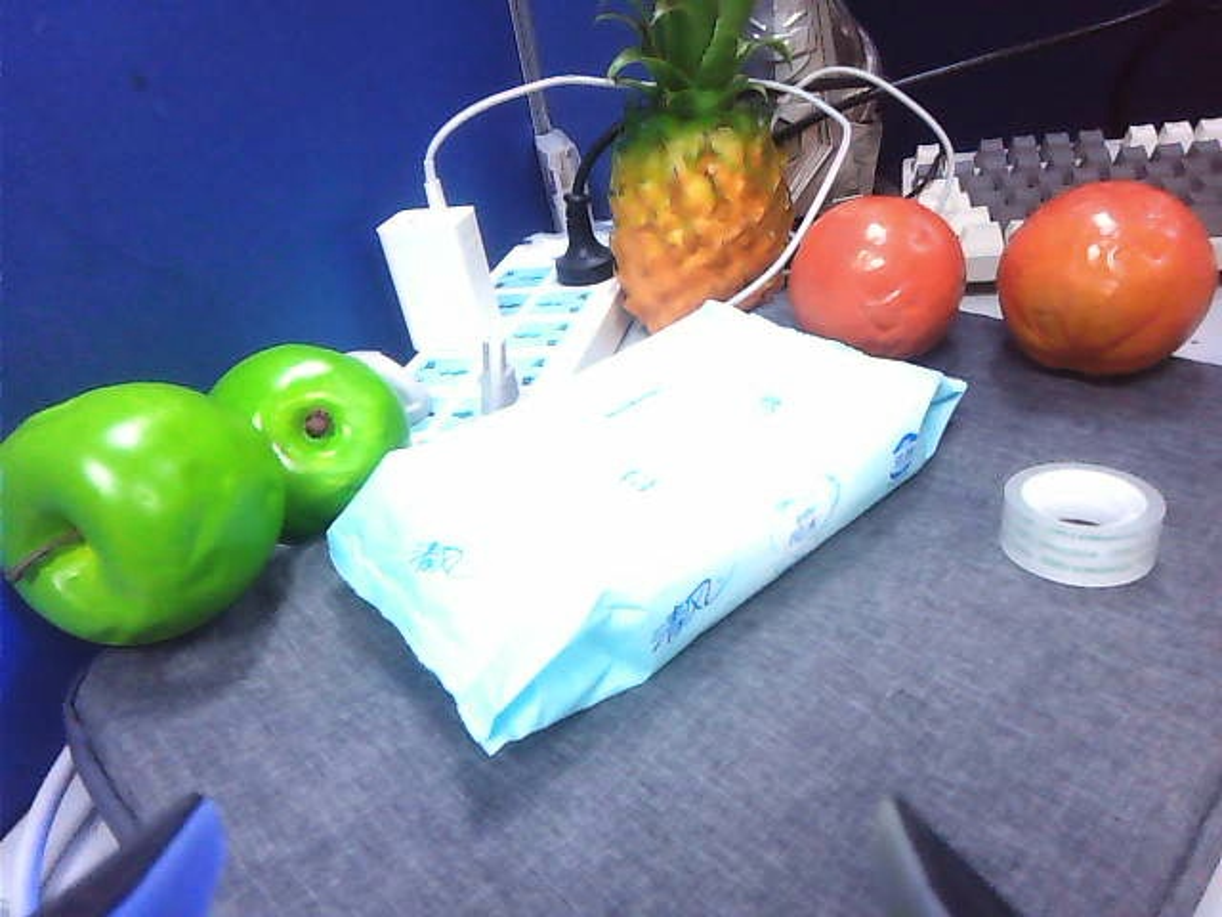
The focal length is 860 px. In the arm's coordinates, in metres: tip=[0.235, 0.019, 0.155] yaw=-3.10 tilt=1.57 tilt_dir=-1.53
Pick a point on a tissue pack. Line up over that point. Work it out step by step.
Tissue pack: pixel (638, 509)
Where the gripper would land: below the picture
Gap right in the picture: about 0.001 m
Gap up in the picture: about 0.162 m
Picture right, in the arm's axes = (cos(yaw), sin(yaw)) = (cos(-3.10), sin(-3.10)) = (-0.999, -0.042)
Picture up, in the arm's axes = (-sin(yaw), cos(yaw)) = (0.042, -0.999)
Move = gap right * picture right + gap up * picture up = 0.001 * (-0.999, -0.042) + 0.162 * (0.042, -0.999) = (0.006, -0.162) m
New position = tip + move = (0.235, 0.019) + (0.006, -0.162) = (0.241, -0.143) m
Distance to move = sqrt(0.006^2 + (-0.162)^2) = 0.162 m
Lined up to begin with (within 0.02 m)? 0.162 >= 0.02, so no
